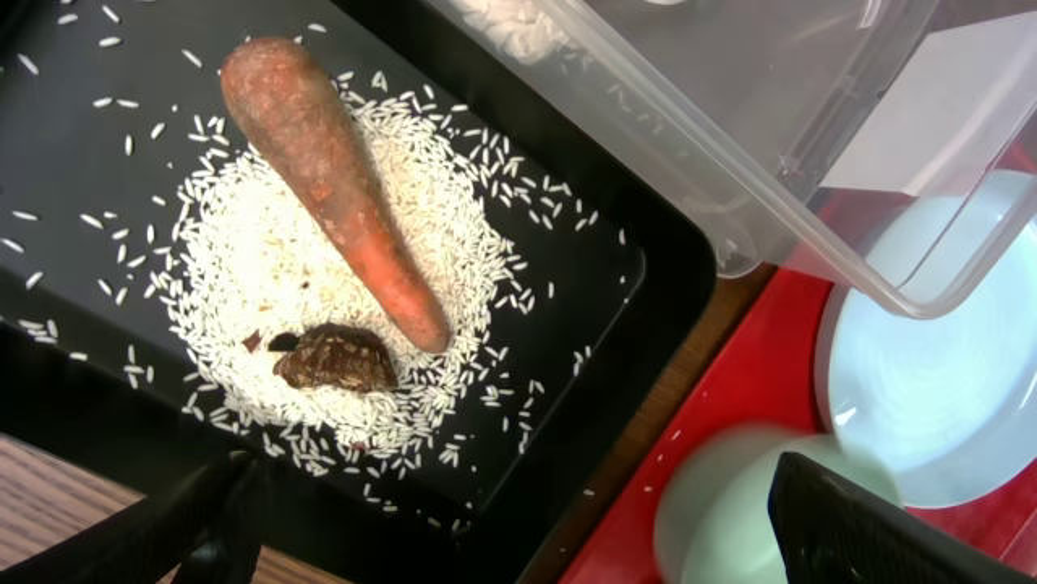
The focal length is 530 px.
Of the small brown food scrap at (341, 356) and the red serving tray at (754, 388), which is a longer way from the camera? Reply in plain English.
Seen from the camera, of the small brown food scrap at (341, 356) and the red serving tray at (754, 388) the further one is the red serving tray.
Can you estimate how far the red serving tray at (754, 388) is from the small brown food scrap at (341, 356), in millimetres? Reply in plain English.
A string stretched from the small brown food scrap at (341, 356) to the red serving tray at (754, 388) would measure 203 mm.
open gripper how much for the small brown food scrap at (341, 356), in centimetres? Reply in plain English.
To grasp the small brown food scrap at (341, 356), the gripper must open about 2.3 cm.
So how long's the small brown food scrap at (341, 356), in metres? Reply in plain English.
From one end to the other, the small brown food scrap at (341, 356) is roughly 0.037 m.
